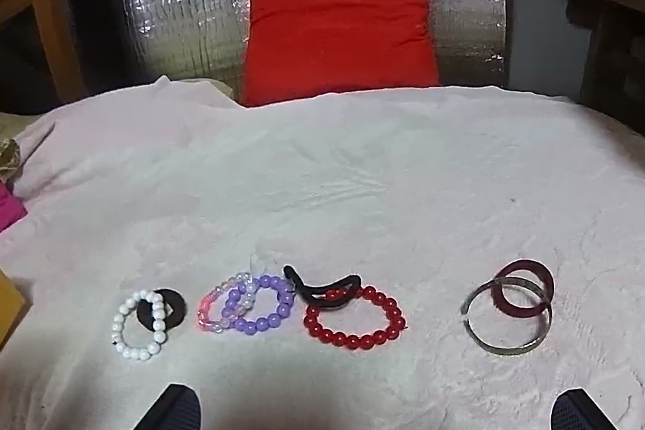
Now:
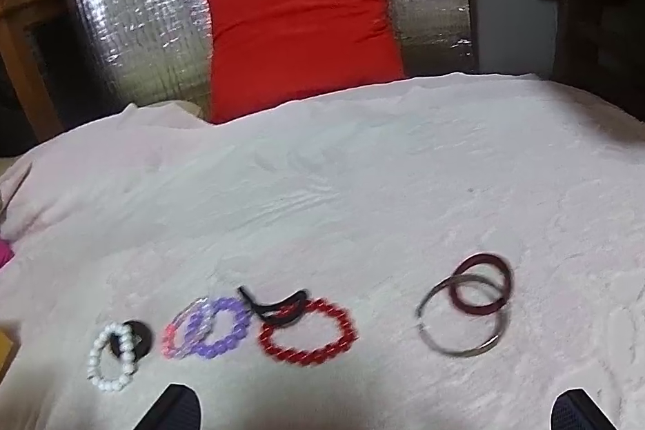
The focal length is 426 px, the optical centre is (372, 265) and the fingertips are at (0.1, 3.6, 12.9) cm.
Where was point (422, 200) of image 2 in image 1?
[465, 204]
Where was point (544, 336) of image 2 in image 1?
[581, 341]
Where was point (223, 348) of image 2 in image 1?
[265, 325]
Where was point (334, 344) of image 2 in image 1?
[382, 331]
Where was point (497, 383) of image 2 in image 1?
[539, 381]
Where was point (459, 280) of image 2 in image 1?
[503, 282]
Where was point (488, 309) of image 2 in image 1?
[530, 312]
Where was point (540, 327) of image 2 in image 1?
[577, 333]
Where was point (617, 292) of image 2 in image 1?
out of view
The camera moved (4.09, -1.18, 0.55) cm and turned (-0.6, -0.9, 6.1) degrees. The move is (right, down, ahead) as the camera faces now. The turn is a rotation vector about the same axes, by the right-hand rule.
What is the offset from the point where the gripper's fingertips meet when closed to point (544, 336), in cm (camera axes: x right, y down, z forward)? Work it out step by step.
Same point in image 1: (581, 341)
Lens distortion: too large to triangulate
Estimated depth: about 25.7 cm
Right of the camera: about 11.1 cm
Down from the camera: about 4.6 cm
Offset = (right, down, depth) - fingertips = (11.1, 4.6, 25.7) - (0.1, 3.6, 12.9) = (11.0, 1.0, 12.8) cm
Between the fingers? no
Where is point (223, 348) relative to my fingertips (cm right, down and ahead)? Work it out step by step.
Same point in image 1: (265, 325)
Lens distortion: too large to triangulate
Estimated depth: about 29.3 cm
Right of the camera: about -10.9 cm
Down from the camera: about 6.0 cm
Offset = (right, down, depth) - fingertips = (-10.9, 6.0, 29.3) - (0.1, 3.6, 12.9) = (-11.0, 2.4, 16.4) cm
Between the fingers? no
